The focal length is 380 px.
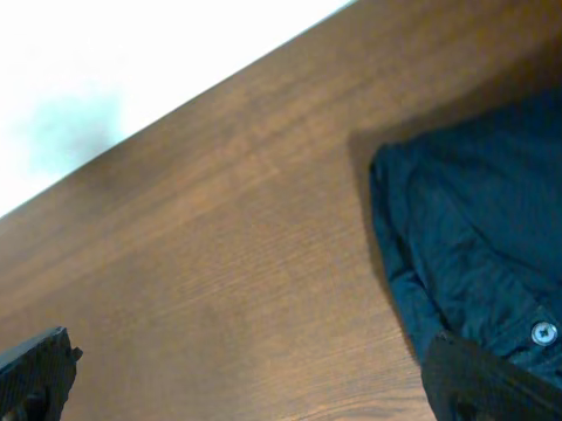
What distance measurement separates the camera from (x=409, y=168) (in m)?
0.396

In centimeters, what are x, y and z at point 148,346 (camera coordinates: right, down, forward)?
(-16.5, 16.9, 45.8)

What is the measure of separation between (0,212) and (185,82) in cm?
36.3

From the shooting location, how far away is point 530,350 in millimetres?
347

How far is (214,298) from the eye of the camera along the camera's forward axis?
0.443m

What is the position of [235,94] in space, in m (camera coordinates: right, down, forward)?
(-0.057, -0.147, 0.474)

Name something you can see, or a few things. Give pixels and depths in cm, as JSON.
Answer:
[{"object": "pale button", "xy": [545, 333], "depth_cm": 34.7}]

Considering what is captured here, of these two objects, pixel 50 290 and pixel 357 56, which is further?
pixel 50 290

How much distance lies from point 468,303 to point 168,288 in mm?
328

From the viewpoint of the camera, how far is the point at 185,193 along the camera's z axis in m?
0.474

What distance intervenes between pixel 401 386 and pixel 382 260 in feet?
0.400

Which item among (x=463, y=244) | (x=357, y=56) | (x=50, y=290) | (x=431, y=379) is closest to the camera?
(x=431, y=379)

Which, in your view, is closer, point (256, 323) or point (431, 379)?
point (431, 379)

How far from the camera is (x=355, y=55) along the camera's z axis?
43.7 centimetres

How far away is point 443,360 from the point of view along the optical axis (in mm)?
91

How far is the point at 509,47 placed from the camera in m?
0.395

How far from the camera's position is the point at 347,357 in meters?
0.394

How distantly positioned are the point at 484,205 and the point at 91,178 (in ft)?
1.589
